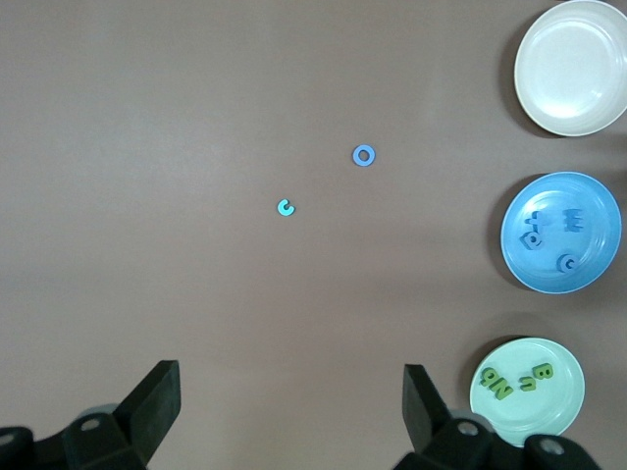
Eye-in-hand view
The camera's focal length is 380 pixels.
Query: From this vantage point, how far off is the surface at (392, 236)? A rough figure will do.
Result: 62 cm.
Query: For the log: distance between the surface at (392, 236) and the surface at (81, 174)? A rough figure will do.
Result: 51 cm.
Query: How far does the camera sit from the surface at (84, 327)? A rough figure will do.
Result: 63 cm.
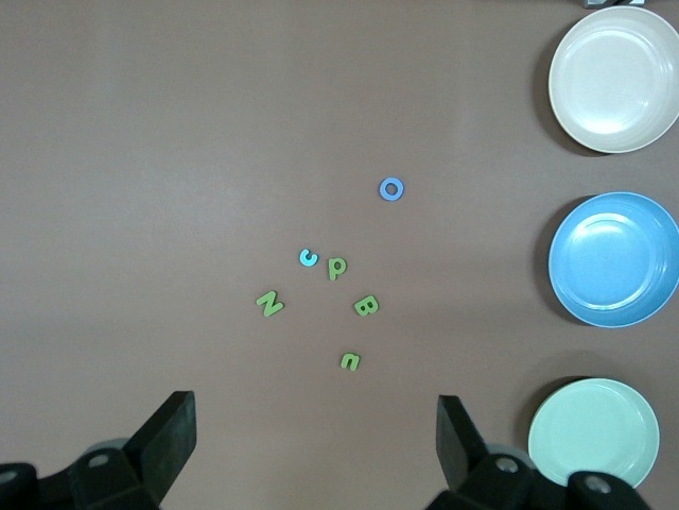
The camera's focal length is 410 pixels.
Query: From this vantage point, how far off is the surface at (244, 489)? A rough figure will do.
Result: 64 cm.
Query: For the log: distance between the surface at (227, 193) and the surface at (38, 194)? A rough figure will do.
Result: 28 cm.
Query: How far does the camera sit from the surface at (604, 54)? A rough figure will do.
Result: 59 cm.
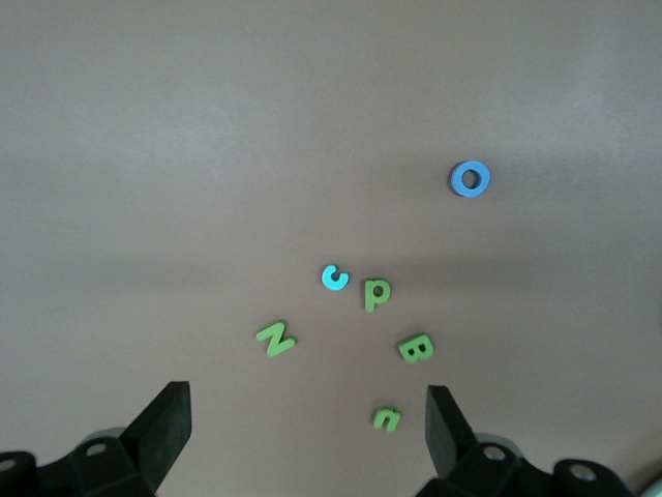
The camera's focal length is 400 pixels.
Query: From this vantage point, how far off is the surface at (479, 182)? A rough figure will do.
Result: 37 cm.
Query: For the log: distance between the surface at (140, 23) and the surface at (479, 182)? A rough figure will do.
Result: 34 cm.
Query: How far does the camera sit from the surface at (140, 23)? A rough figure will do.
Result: 35 cm.
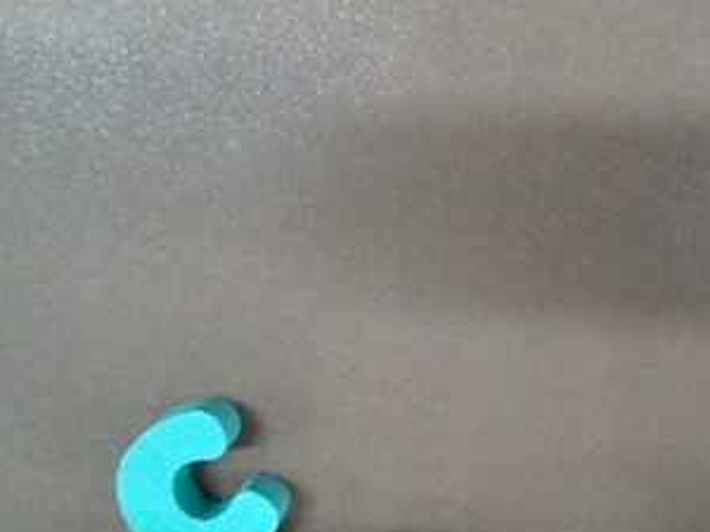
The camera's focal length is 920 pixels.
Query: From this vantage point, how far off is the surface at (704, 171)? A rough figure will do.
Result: 13 cm.
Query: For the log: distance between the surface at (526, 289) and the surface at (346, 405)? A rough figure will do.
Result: 3 cm.
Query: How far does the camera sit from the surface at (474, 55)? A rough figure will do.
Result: 13 cm.
